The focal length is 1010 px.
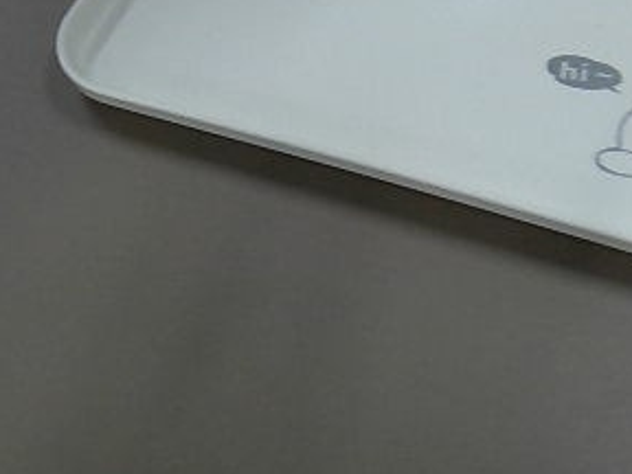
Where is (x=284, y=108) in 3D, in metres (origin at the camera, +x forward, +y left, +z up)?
(0.396, 0.013, 0.050)

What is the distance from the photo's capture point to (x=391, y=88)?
399mm

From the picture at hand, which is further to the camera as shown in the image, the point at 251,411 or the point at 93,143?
the point at 93,143

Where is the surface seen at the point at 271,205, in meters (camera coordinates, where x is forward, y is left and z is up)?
(0.373, 0.017, 0.012)

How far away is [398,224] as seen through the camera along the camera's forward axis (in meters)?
0.37

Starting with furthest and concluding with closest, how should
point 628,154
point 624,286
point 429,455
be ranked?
1. point 628,154
2. point 624,286
3. point 429,455

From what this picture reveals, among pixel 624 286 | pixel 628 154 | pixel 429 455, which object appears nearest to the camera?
pixel 429 455

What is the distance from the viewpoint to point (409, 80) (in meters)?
0.40

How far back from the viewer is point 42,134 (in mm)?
397

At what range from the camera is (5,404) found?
334 mm

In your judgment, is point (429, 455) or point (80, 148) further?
point (80, 148)

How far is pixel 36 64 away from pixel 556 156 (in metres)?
0.21

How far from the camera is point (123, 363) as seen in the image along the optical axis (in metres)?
0.34

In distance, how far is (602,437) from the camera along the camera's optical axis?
0.32 meters

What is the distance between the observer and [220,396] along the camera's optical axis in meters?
0.33

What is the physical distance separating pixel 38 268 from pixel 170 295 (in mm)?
51

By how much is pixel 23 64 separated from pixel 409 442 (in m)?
0.23

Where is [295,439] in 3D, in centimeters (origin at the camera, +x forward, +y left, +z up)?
(32.3, 0.7, -6.5)

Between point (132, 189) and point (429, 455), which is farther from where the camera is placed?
point (132, 189)

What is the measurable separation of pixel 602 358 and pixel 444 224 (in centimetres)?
7.2

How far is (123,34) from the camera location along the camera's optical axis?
42.3 centimetres

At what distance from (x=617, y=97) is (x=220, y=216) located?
0.516 ft

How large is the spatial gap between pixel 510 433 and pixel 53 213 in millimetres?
182
